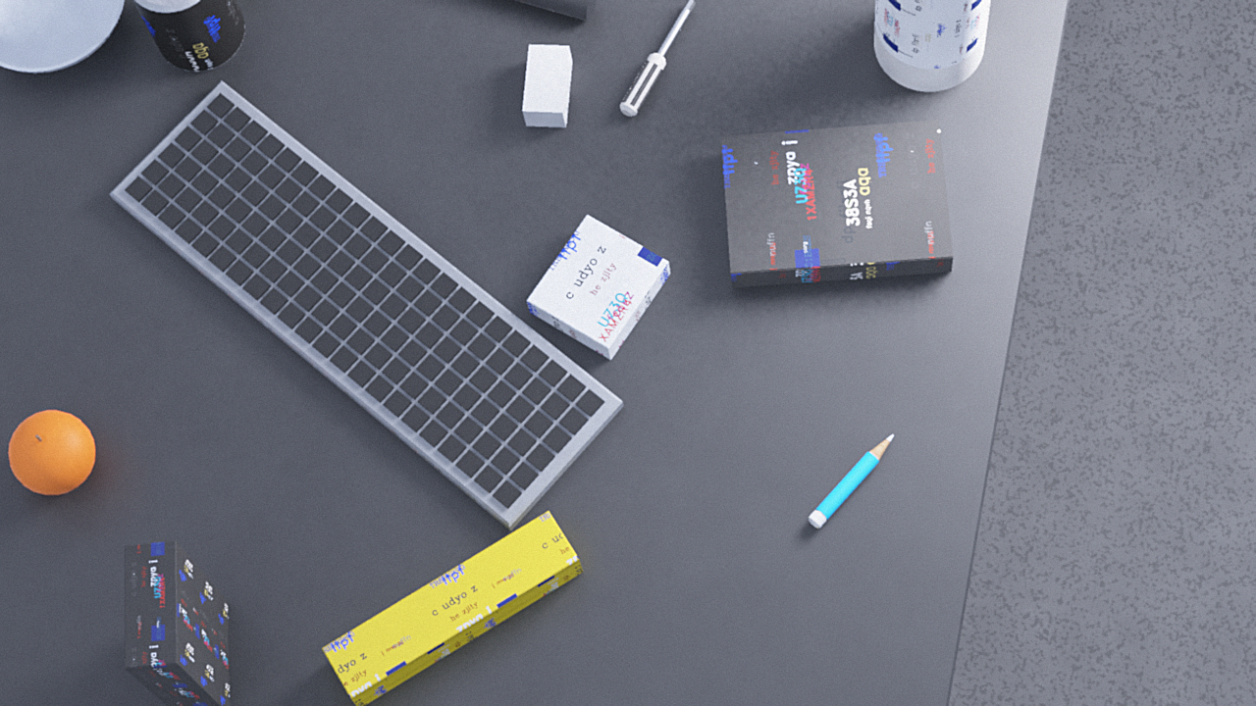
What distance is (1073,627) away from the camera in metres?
2.566

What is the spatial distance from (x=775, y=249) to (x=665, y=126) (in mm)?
151

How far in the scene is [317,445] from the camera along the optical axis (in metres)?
1.935

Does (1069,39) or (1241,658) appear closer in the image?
(1241,658)

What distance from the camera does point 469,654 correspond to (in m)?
1.868

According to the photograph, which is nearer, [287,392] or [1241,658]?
[287,392]

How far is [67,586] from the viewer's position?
1.910 m

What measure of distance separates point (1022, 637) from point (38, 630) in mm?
1083

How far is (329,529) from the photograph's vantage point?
191.0 centimetres

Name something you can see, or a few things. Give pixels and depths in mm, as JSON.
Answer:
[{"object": "screwdriver", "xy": [652, 69], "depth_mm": 2010}, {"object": "keyboard", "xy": [368, 304], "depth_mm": 1955}]

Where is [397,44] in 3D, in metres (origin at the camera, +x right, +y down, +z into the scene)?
(-0.188, -0.252, 2.053)

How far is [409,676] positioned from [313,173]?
0.417 meters

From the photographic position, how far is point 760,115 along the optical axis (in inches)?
78.99

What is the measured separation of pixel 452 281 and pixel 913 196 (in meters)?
0.363

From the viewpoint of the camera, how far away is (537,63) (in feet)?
6.584

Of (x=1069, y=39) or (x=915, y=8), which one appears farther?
(x=1069, y=39)

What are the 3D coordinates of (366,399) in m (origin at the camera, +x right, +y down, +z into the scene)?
(-0.201, 0.036, 1.931)

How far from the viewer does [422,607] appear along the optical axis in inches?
72.66
